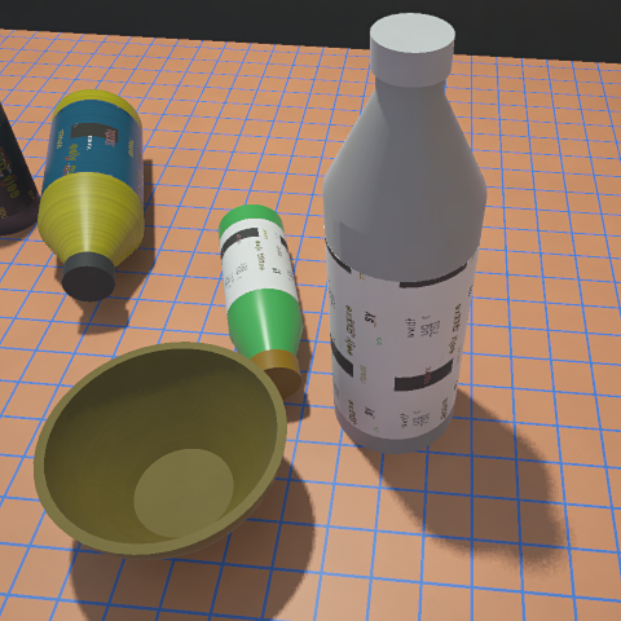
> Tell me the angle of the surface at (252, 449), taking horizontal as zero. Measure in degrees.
58
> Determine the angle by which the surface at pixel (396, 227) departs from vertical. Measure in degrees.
26
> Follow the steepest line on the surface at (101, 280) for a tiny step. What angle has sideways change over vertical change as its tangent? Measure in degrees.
0
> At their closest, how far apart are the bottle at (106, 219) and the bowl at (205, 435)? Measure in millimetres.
85
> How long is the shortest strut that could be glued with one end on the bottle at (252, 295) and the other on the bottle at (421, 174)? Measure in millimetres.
17
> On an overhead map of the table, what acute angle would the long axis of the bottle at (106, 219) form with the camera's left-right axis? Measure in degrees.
81
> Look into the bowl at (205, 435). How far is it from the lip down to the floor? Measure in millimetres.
52
